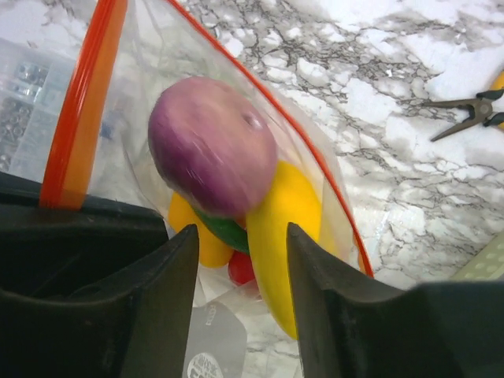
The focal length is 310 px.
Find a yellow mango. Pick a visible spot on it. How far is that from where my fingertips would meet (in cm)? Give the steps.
Where the fingertips would meet: at (241, 231), depth ~ 14.9 cm
Yellow mango: at (291, 201), depth ~ 17.6 cm
Forward = object depth - fingertip depth = 17.6 - 14.9 = 2.7 cm
Right of the fingertips ~ 2.7 cm
Down from the fingertips ~ -1.4 cm
Distance = sqrt(forward**2 + right**2 + down**2) = sqrt(2.7**2 + 2.7**2 + (-1.4)**2) = 4.1 cm
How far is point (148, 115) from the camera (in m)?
0.33
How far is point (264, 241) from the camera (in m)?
0.17
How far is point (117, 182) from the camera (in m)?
0.33
